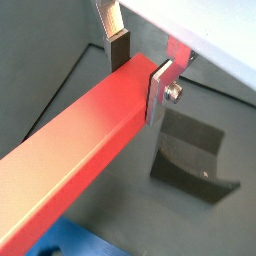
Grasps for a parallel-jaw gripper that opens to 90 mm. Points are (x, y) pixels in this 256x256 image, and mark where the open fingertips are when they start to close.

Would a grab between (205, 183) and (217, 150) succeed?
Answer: No

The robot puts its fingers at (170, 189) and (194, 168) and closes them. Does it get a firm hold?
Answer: Yes

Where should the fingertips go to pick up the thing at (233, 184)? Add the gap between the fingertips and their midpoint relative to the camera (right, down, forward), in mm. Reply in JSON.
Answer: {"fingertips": [[184, 198], [190, 166]], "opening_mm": 47, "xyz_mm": [106, 67, 263]}

